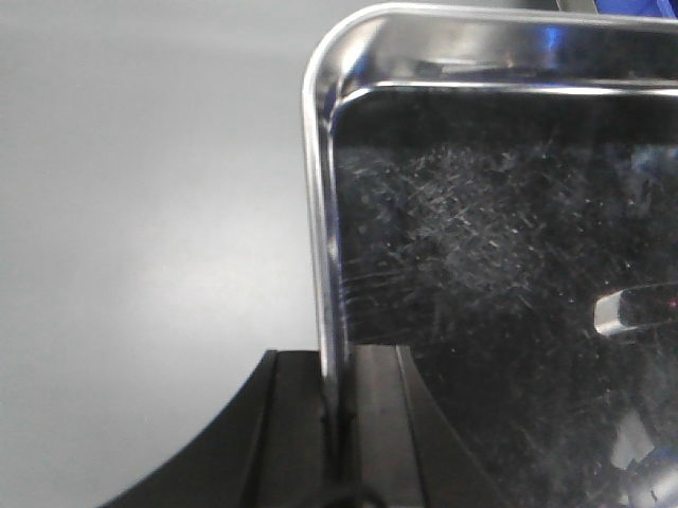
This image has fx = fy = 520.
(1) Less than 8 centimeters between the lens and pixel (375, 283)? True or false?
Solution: false
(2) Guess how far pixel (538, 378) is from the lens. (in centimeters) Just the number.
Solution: 15.4
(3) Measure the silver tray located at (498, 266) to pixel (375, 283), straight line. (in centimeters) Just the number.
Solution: 3.9
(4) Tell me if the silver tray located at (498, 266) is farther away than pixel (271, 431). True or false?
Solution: true
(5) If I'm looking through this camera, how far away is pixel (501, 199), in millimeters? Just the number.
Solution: 157
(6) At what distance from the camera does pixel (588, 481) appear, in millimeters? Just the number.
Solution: 162
